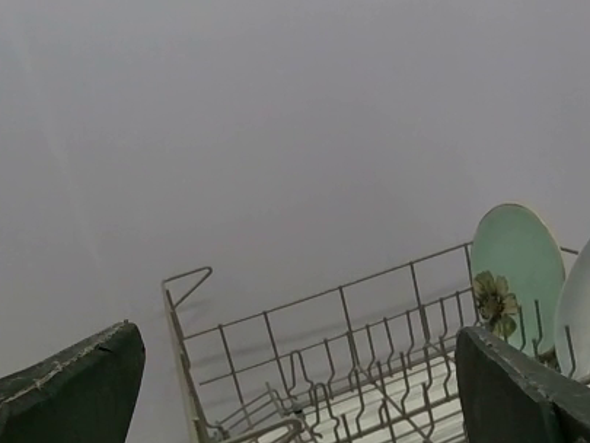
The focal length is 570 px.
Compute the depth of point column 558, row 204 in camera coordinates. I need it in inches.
34.9
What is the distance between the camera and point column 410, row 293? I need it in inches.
32.1
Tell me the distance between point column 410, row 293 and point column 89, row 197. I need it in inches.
17.6
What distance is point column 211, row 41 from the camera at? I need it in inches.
27.9
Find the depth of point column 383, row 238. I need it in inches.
31.5
